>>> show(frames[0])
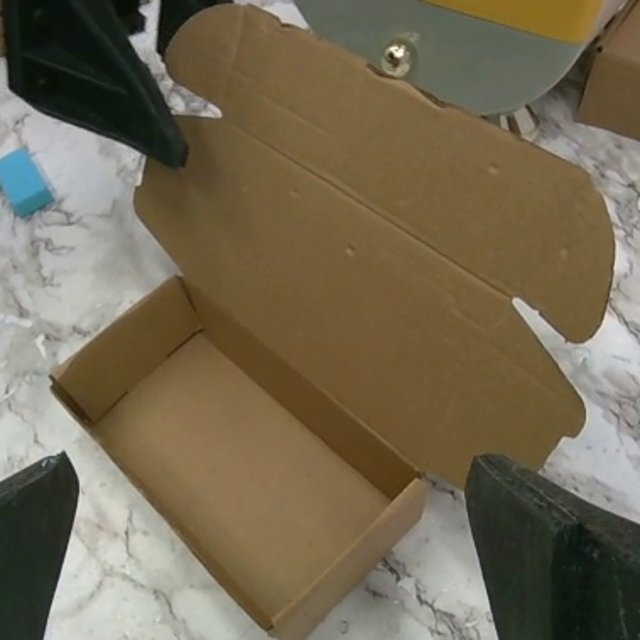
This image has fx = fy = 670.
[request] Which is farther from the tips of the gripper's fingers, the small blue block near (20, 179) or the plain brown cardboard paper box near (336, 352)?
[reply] small blue block
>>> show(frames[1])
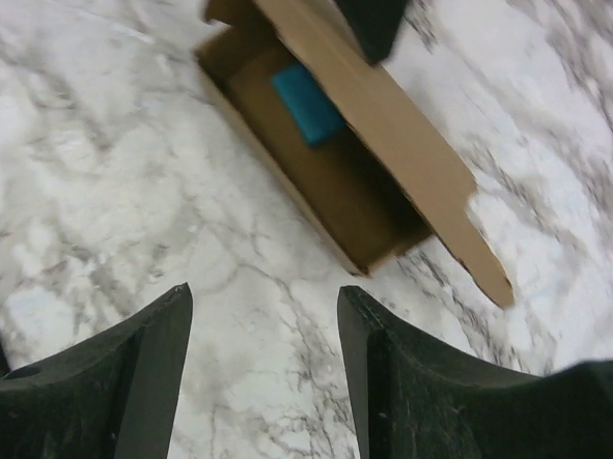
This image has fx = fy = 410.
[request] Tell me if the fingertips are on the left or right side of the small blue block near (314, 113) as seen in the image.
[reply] left
